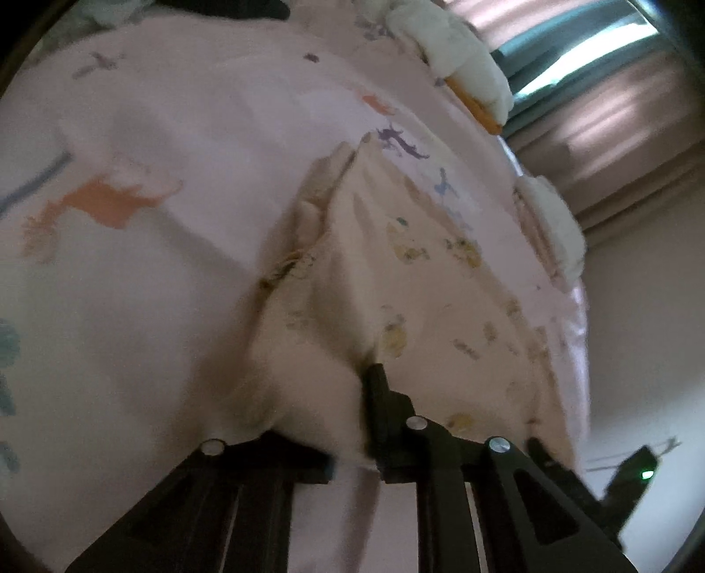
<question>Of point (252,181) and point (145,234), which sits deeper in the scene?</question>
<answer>point (252,181)</answer>
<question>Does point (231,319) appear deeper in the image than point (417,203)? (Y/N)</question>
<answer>N</answer>
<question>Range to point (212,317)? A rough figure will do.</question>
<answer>~9 centimetres</answer>
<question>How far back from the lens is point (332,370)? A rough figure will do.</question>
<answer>~10 centimetres</answer>
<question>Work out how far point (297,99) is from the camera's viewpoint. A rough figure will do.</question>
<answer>~19 centimetres</answer>
